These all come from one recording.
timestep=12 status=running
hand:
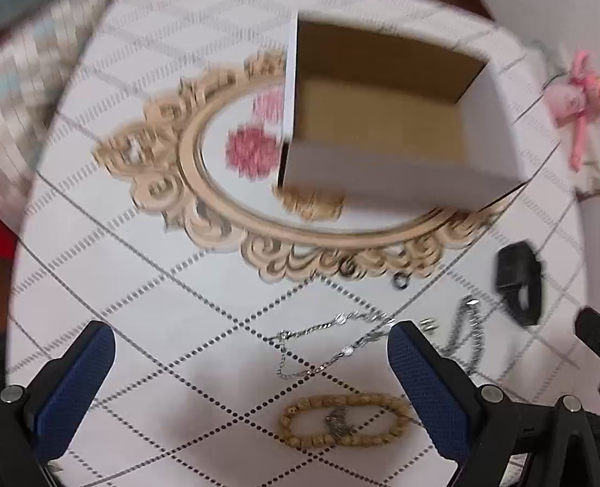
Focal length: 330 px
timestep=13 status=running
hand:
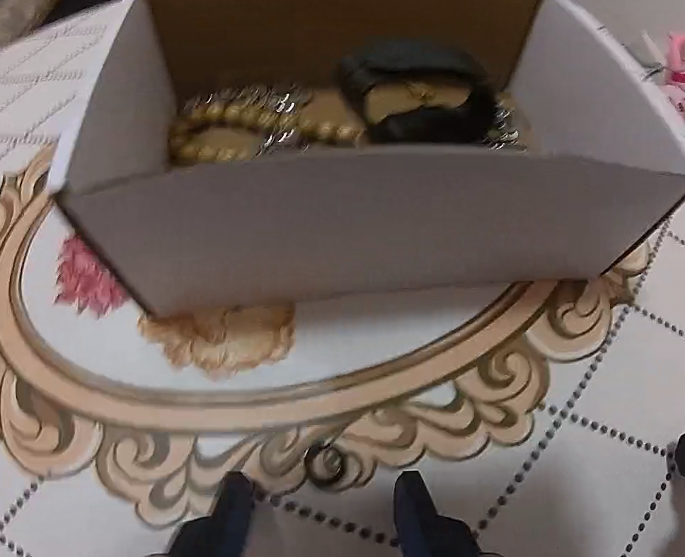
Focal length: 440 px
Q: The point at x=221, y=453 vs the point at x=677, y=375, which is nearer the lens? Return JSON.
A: {"estimate": "point at x=221, y=453"}
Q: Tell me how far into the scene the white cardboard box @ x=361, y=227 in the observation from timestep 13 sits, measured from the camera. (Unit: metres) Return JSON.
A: {"estimate_m": 0.112}
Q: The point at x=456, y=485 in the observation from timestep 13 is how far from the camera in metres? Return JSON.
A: {"estimate_m": 0.120}
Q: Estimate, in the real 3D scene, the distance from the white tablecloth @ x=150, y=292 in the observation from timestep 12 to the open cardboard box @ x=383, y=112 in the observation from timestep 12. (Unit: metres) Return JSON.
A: {"estimate_m": 0.243}
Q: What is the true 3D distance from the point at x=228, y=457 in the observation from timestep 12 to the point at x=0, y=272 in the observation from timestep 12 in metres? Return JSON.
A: {"estimate_m": 0.825}
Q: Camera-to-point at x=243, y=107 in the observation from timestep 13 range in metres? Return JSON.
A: {"estimate_m": 0.185}
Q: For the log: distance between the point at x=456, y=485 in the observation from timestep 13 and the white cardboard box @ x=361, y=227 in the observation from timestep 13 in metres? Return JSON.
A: {"estimate_m": 0.082}
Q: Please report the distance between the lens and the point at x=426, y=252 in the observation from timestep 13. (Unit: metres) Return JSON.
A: {"estimate_m": 0.129}
